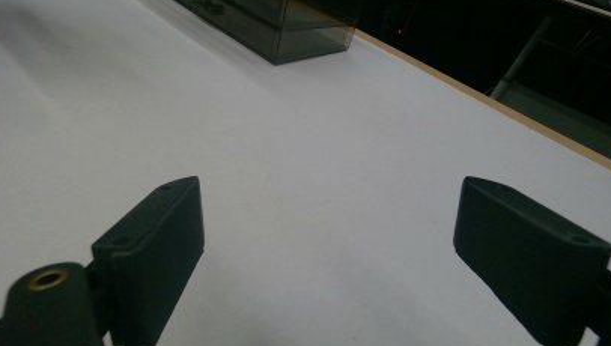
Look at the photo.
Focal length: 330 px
Between the spot at pixel (x=416, y=80) and the spot at pixel (x=136, y=131), the nearer to the camera turns out to be the spot at pixel (x=136, y=131).
From the camera's viewpoint, the closer of the spot at pixel (x=456, y=60) and the spot at pixel (x=112, y=253) is the spot at pixel (x=112, y=253).
Comparing the spot at pixel (x=389, y=289) with the spot at pixel (x=542, y=268), the nearer to the camera is the spot at pixel (x=542, y=268).
As the crow flies, the spot at pixel (x=542, y=268) to the spot at pixel (x=112, y=253) is 9.0 centimeters.
distance from the spot at pixel (x=456, y=60) to the spot at pixel (x=136, y=131) is roughly 187.6 centimeters
The range from the camera to the spot at pixel (x=525, y=257) is 7.8 centimeters.
